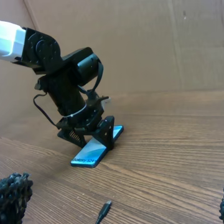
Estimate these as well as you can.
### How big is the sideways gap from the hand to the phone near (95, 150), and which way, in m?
left 0.084 meters

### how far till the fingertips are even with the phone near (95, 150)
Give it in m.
approximately 0.326 meters

